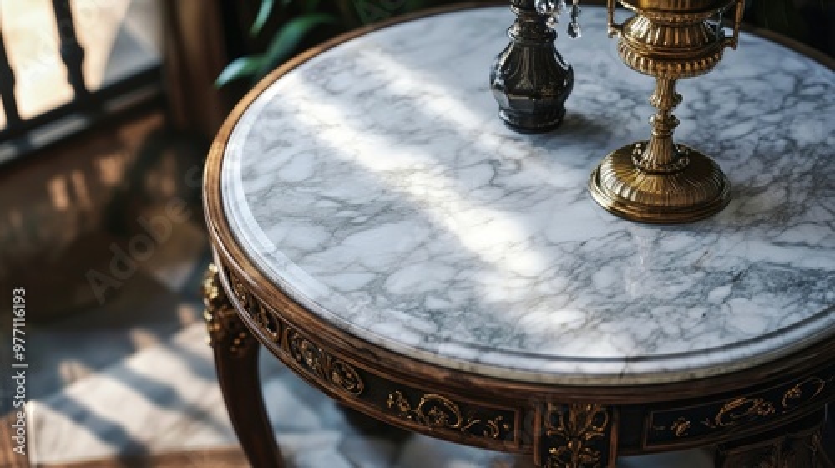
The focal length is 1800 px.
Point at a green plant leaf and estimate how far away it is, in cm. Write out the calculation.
Location: (291, 39)
Opposite edges: (258, 72), (324, 14)
Size in the image = sqrt((324 - 258)^2 + (72 - 14)^2) = 88 px
Physical size ≈ 10.0 cm
Depth = focal length * physical size / size in the image = 1800 * 10.0 / 88 = 204.5 cm
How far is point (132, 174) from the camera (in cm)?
221.7
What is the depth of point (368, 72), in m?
1.707
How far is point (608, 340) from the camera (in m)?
1.383
